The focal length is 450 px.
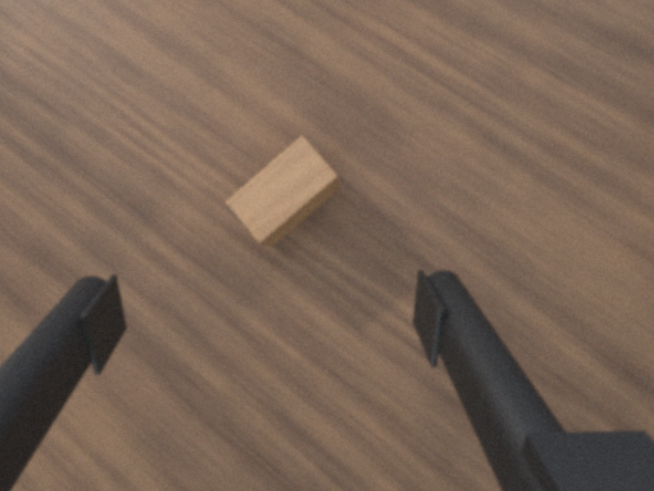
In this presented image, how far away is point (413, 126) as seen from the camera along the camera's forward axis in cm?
27.9

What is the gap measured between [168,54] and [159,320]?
0.578ft

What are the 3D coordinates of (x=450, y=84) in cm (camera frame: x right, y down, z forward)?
(7.6, -9.9, 27.9)

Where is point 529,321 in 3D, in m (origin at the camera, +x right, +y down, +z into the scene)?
(0.116, 0.044, 0.266)

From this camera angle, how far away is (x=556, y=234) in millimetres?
268

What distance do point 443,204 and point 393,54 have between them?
100 mm

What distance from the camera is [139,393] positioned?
0.282 metres

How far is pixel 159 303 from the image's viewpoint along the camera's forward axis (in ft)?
0.933

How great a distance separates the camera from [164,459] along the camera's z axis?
0.278 m

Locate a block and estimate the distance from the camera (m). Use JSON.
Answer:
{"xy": [284, 193], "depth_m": 0.250}

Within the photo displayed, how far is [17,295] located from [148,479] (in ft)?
0.482

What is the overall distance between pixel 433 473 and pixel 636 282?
158 mm

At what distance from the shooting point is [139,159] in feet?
0.958

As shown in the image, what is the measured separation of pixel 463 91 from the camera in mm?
278

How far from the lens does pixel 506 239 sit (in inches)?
10.63
